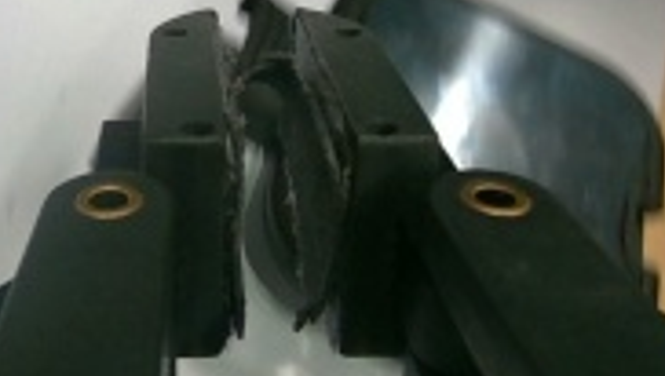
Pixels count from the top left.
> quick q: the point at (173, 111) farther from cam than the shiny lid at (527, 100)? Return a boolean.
false
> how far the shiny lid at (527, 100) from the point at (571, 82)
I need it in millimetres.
10
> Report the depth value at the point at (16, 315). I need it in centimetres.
5.9
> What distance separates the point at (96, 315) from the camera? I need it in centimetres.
6.0
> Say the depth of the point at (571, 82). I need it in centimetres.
16.7
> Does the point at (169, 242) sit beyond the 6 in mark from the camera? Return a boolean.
false
